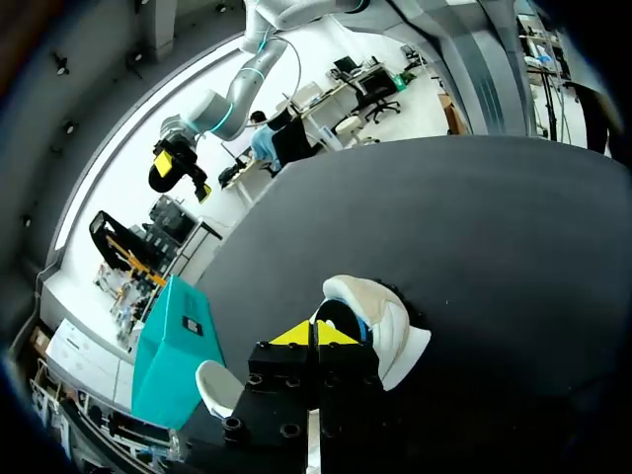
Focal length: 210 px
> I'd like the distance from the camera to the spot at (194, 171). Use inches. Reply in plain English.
The depth is 13.5 inches.
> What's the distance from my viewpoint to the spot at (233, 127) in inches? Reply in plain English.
18.3 inches or so.
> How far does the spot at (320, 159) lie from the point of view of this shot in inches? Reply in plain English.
Depth: 28.4 inches.
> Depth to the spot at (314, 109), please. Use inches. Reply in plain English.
Depth: 106.8 inches.
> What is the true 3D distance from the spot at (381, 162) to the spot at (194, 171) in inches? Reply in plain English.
Roughly 16.1 inches.
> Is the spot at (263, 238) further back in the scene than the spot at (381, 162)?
Yes.
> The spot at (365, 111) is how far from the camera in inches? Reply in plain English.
That's 134.0 inches.
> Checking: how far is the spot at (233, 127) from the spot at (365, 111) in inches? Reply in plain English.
Around 153.4 inches.
